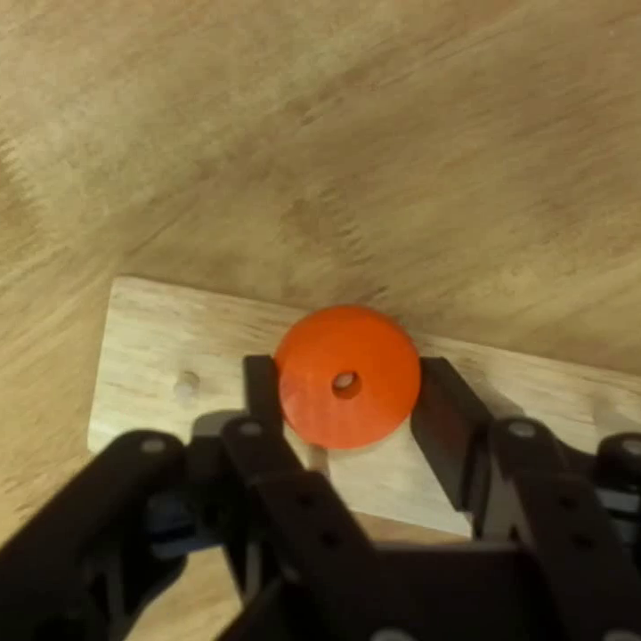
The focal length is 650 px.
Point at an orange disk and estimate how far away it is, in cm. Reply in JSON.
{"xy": [347, 334], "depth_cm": 15.8}
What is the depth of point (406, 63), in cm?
18.5
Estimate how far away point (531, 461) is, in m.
0.114
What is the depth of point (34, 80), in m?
0.196
